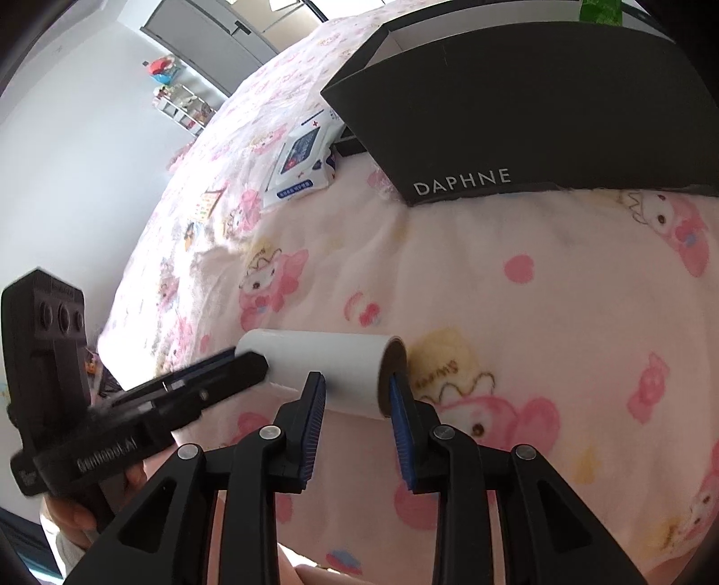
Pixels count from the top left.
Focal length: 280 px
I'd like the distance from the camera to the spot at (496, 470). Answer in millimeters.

64 millimeters

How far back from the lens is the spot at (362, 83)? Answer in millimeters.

115 millimeters

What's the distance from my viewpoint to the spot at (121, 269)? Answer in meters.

1.624 meters

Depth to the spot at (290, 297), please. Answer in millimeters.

209 millimeters

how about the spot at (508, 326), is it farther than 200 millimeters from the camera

No

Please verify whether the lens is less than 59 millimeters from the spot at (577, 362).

No

